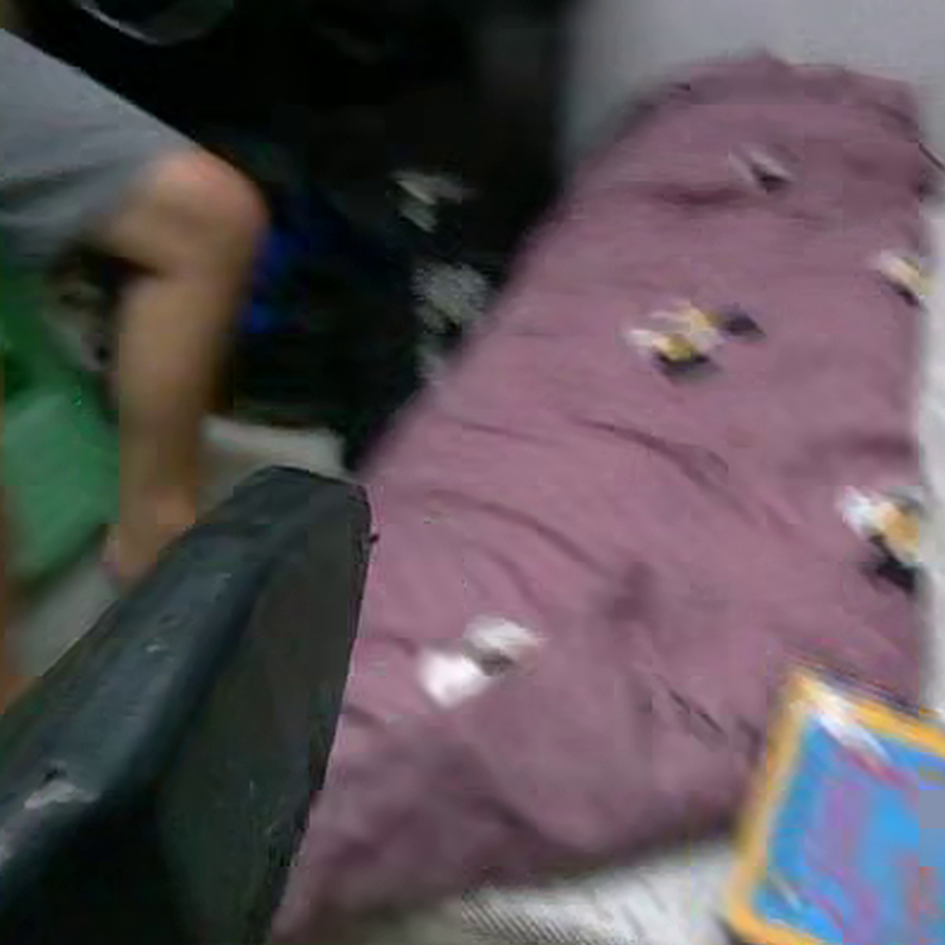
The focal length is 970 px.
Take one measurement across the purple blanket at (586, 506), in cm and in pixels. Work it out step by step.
True size ≈ 40.2 cm
Edge pixels: (372, 467), (865, 558)
Apparent size = sqrt((865 - 372)^2 + (558 - 467)^2) = 501 px
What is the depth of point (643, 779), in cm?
49.6
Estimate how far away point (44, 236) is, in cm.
97.2
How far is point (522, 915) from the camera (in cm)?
47.8
